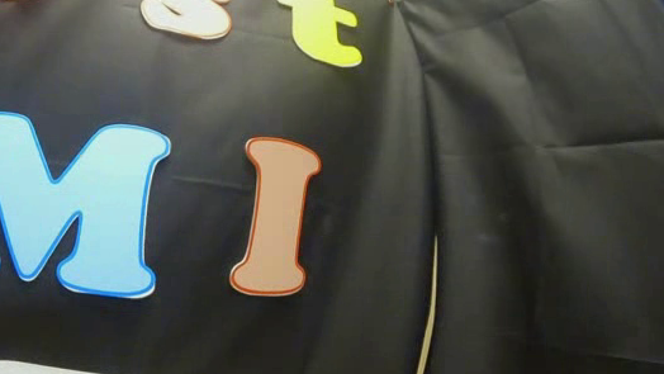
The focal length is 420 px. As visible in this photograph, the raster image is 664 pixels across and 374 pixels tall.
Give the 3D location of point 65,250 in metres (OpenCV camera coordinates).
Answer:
(-0.389, 0.100, 0.492)

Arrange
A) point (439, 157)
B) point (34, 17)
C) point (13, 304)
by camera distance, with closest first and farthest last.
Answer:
point (13, 304) < point (34, 17) < point (439, 157)

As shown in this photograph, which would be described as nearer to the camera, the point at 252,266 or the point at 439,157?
the point at 252,266

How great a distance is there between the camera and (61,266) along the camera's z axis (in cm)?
48.1

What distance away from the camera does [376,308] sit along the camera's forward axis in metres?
0.793

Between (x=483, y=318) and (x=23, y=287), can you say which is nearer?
(x=23, y=287)

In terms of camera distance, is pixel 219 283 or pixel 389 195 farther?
pixel 389 195

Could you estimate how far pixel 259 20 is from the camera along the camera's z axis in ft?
2.781

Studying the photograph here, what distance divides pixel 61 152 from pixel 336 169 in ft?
1.708

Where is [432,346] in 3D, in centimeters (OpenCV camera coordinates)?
(23.1, 33.4, 75.1)

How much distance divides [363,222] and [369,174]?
4.60 inches

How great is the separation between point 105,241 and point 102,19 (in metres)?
0.506

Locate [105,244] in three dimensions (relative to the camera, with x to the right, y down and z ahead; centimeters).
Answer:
(-33.4, 9.3, 52.5)

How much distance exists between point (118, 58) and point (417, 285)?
0.754m

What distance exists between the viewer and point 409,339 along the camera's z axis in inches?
30.76

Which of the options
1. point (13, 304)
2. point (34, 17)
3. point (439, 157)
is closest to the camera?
point (13, 304)

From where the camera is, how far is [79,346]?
49.1cm

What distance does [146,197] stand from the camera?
582 millimetres

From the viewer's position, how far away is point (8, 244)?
1.450ft

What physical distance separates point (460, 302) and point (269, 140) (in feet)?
1.654

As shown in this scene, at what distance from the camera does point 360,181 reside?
2.824 feet

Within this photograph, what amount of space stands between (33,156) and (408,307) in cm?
76.2

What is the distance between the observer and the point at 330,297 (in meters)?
0.790
